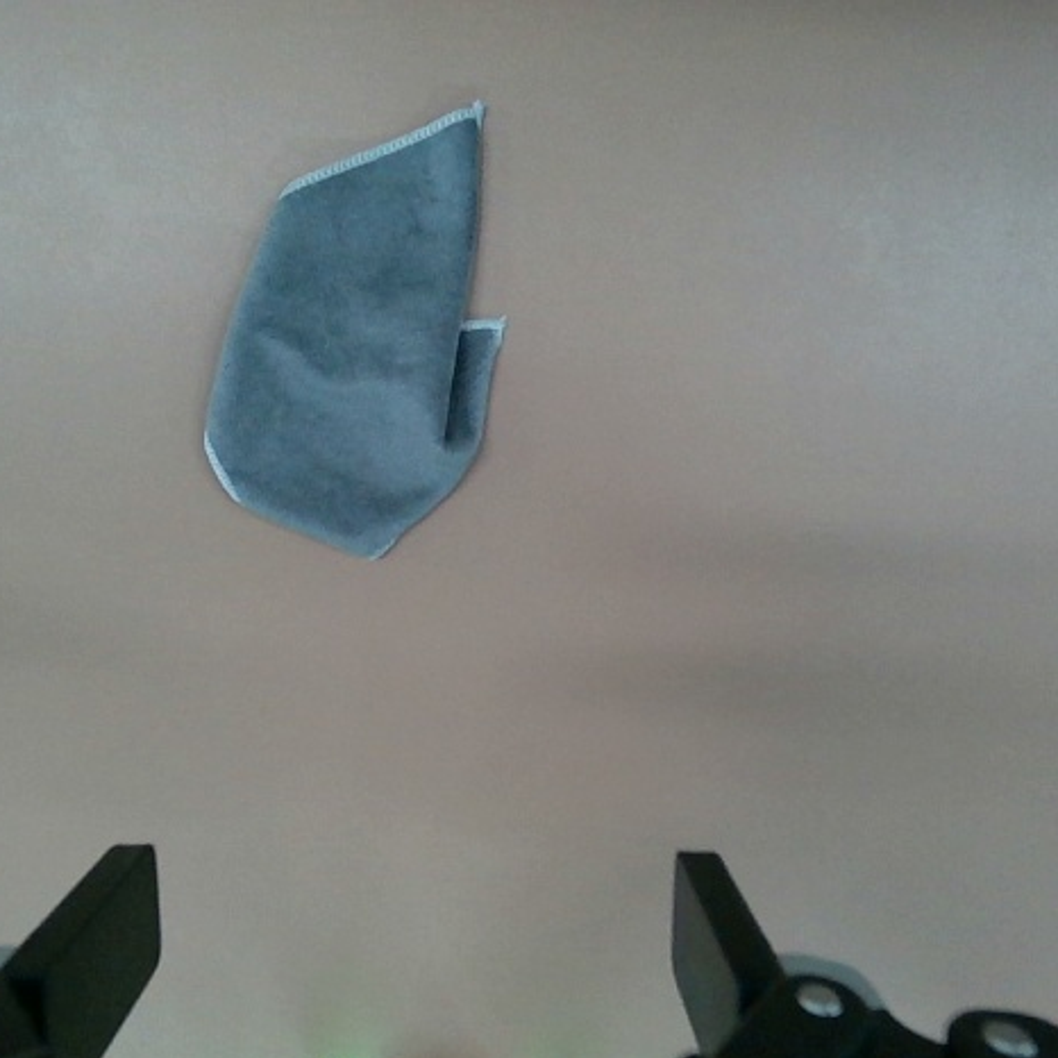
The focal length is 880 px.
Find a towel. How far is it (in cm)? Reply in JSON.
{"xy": [350, 341], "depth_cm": 55.2}
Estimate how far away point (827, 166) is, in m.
0.535
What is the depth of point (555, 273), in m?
0.550
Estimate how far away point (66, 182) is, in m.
0.531
